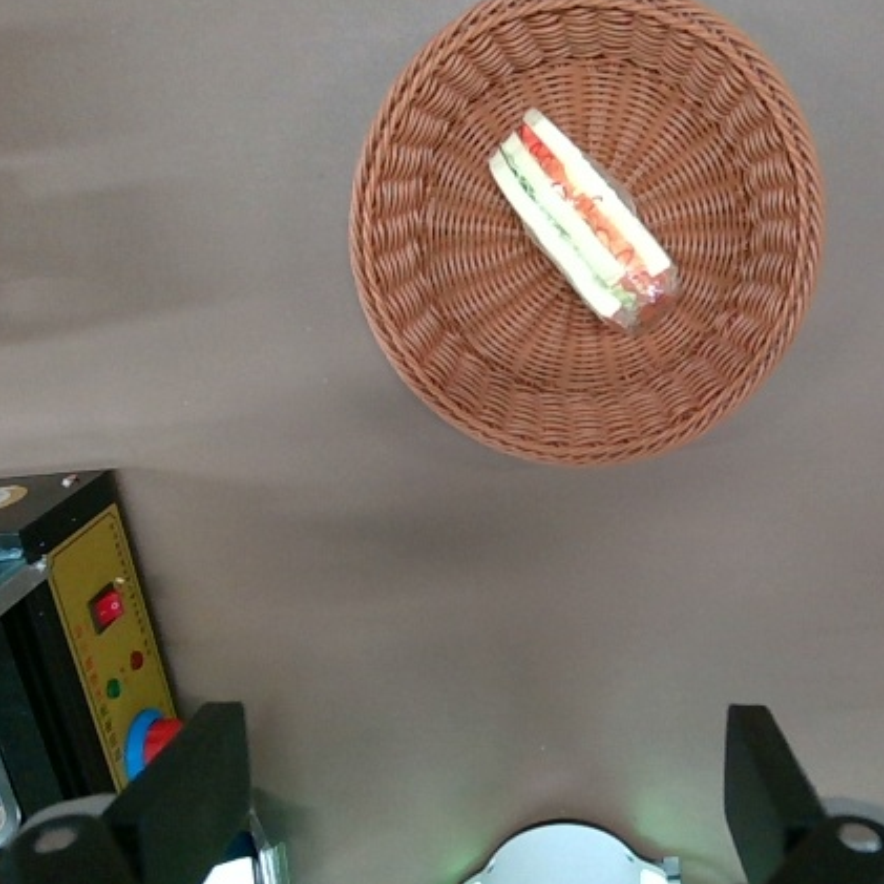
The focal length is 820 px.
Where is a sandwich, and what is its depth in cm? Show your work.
Position in the image: (578, 219)
Opposite edges: (542, 250), (617, 189)
Apparent size = sqrt((617 - 542)**2 + (250 - 189)**2) = 97 px
True size ~ 5.4 cm
Distance from the camera = focal length * true size / apparent size = 820 * 5.4 / 97 = 45.6 cm
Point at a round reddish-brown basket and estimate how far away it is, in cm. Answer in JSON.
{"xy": [444, 343], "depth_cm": 55.5}
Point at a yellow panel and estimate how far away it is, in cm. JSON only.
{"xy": [97, 626], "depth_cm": 56.7}
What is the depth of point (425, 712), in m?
0.680
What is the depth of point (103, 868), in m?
0.100
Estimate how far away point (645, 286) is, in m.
0.441
